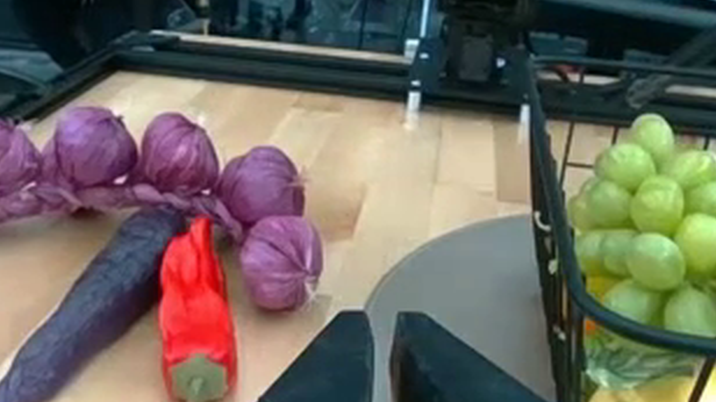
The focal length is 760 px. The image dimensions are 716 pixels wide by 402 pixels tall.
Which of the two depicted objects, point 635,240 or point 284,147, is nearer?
point 635,240

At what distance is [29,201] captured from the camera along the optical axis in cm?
45.1

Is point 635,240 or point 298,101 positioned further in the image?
point 298,101

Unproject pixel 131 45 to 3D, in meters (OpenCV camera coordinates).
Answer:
(-0.274, -0.188, 0.894)

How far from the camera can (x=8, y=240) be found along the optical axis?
0.490m

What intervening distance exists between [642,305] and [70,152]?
1.104ft

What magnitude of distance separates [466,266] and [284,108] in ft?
1.091

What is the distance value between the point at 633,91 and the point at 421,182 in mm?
281

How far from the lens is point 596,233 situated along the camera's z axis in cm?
33.8

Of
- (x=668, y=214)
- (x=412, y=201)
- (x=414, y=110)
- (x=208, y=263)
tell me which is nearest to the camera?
(x=668, y=214)

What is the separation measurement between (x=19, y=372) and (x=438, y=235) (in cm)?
29.9

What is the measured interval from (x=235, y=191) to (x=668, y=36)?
2.539ft

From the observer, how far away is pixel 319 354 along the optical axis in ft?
0.280

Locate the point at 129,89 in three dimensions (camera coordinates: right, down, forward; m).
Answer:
(-0.243, -0.118, 0.785)

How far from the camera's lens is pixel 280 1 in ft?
8.664

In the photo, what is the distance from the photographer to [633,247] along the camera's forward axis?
0.315 m

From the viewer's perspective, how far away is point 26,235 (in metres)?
0.499

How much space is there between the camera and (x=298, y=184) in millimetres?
460

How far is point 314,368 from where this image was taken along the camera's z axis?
8.3 centimetres

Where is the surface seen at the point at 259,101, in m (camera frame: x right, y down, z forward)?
(-0.104, -0.104, 0.779)

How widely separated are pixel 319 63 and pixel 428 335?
79.7cm

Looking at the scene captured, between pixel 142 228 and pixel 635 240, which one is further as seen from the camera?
pixel 142 228

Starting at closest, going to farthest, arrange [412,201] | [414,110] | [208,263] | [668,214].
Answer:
[668,214] → [208,263] → [412,201] → [414,110]
